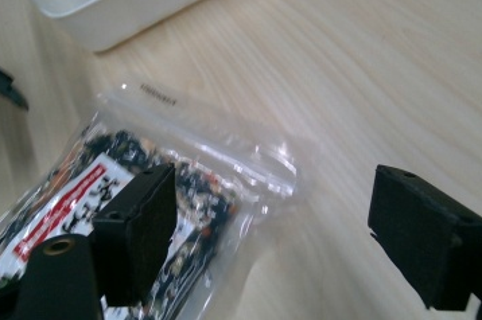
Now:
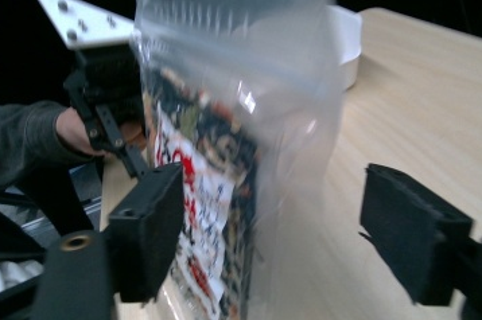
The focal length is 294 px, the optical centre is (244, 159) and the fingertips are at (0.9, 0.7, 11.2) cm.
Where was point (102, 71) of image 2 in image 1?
out of view
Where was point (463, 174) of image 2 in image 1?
[406, 94]
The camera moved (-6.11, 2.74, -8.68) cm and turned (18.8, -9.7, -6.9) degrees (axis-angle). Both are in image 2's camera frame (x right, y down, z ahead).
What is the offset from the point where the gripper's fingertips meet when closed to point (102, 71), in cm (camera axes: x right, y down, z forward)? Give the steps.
Match in image 1: out of view, so can't triangulate
Depth ~ 25.0 cm
Right of the camera = (x - centre x) * depth / focal length = (102 - 244) * 25.0 / 294 = -12.1 cm
Down from the camera = (y - centre y) * depth / focal length = (71 - 159) * 25.0 / 294 = -7.5 cm
Offset = (right, down, depth) - fingertips = (-12.1, -7.5, 25.0) - (0.9, 0.7, 11.2) = (-13.0, -8.2, 13.8) cm
Between the fingers? no
